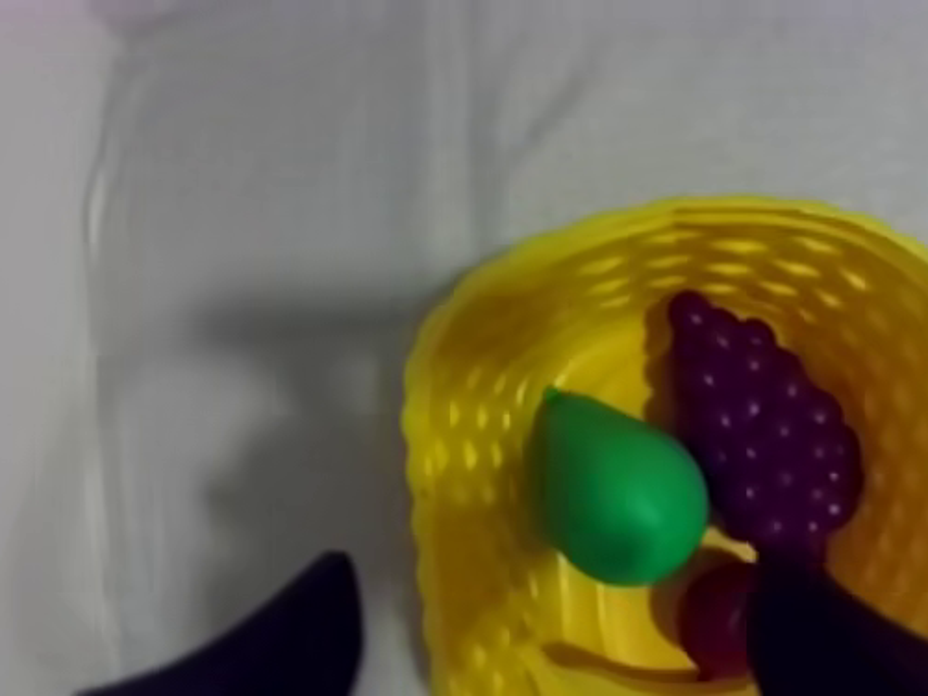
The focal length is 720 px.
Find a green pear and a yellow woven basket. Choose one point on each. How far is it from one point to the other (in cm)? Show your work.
Green pear: at (617, 491), depth ≈ 27.2 cm
Yellow woven basket: at (473, 371), depth ≈ 26.6 cm
Offset in the image plane ≈ 7.2 cm
Depth offset = 27.2 − 26.6 = 0.6 cm
Distance = √(offset in the image plane² + depth offset²) = √(7.2² + 0.6²) = 7.2 cm
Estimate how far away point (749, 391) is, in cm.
28.9
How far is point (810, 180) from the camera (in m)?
0.333
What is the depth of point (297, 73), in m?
0.381
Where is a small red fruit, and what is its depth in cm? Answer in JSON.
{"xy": [717, 621], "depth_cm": 29.1}
